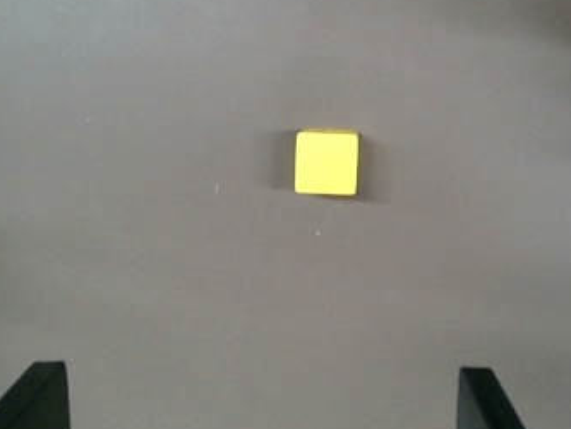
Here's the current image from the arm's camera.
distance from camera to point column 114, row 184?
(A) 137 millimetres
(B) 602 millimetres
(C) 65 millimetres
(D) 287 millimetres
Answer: B
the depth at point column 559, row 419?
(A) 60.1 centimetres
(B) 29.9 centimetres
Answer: A
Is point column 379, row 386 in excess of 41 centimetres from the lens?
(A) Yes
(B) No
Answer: A
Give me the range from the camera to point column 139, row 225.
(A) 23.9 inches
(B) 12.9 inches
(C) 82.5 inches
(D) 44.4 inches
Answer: A
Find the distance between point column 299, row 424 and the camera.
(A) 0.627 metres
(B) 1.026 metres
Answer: A
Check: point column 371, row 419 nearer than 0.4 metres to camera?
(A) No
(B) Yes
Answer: A
